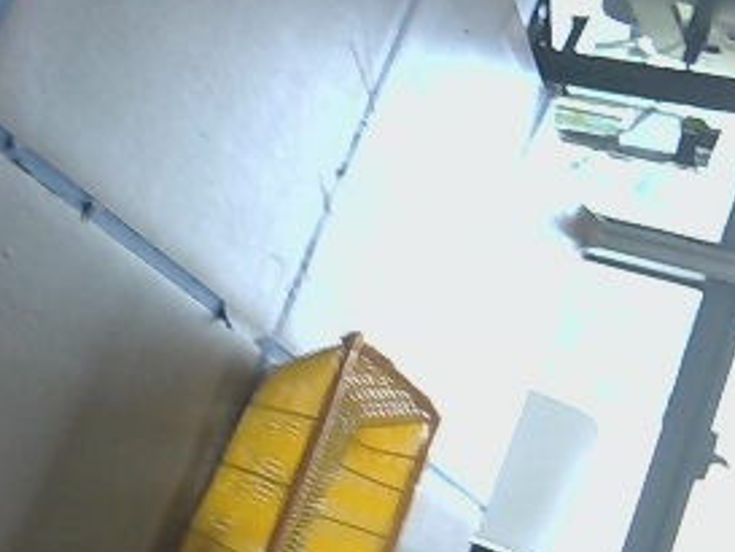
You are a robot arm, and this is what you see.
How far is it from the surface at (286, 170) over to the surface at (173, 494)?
8.6 inches
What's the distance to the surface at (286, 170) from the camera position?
31.9 inches
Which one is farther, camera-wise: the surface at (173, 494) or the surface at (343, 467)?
The surface at (343, 467)
